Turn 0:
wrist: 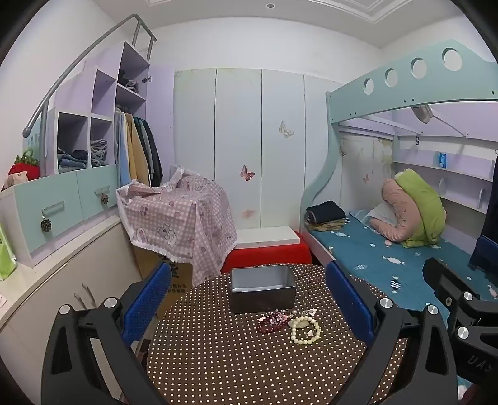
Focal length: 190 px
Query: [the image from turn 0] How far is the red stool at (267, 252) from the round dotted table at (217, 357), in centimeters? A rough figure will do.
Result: 120 cm
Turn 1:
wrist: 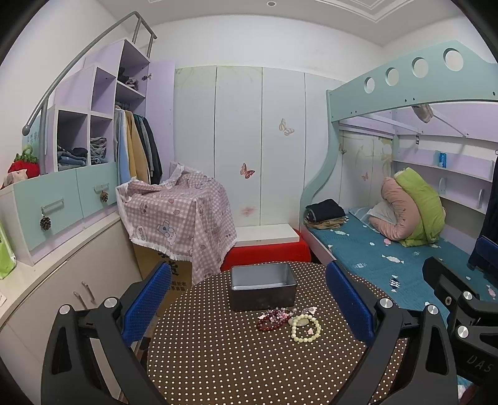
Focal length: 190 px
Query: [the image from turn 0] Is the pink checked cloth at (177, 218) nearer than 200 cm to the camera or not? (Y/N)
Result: Y
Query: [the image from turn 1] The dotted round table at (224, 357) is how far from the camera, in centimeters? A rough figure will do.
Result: 27 cm
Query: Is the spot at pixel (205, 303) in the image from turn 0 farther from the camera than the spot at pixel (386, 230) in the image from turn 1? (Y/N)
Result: N
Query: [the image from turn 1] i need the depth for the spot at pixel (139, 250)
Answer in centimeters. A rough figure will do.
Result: 98 cm
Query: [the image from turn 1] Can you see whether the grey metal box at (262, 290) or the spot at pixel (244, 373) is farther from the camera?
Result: The grey metal box at (262, 290)
